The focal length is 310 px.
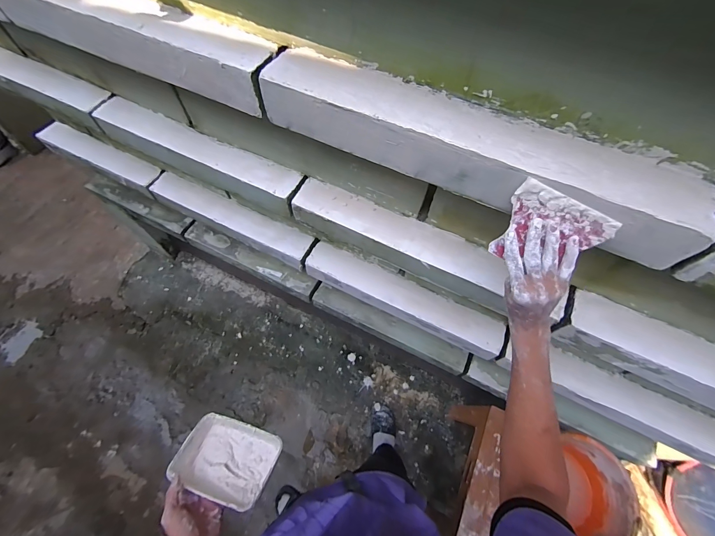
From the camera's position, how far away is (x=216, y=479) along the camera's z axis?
20.82 inches

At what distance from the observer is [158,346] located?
60.01 inches

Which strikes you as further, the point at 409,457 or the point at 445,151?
the point at 409,457

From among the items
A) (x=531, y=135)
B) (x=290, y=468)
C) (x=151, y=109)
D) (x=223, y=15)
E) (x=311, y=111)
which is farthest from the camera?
(x=290, y=468)

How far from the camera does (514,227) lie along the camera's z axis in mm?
417

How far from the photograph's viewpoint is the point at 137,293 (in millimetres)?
1654

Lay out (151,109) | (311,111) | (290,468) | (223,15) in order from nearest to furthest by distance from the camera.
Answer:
(311,111)
(223,15)
(151,109)
(290,468)

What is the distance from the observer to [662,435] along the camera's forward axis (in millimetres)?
772

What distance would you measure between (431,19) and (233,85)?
0.30 metres

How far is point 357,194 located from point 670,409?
0.94 metres

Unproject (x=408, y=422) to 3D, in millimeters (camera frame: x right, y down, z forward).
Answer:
(232, 706, 1428)

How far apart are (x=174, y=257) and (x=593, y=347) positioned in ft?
6.13

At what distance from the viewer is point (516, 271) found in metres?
0.42

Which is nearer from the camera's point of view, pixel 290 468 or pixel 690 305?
pixel 690 305

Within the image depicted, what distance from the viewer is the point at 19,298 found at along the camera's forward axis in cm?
157.9

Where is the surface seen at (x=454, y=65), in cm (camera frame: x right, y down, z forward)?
(12.5, -26.3, 40.6)

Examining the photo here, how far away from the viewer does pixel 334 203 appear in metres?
0.70

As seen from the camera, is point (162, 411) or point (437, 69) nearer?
point (437, 69)

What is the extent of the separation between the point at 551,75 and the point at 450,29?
133mm

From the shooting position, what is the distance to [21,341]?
1.50m

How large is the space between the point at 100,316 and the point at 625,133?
81.25 inches

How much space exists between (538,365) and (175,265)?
71.16 inches

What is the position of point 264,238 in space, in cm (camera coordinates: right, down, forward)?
(-29.3, -9.3, 97.9)
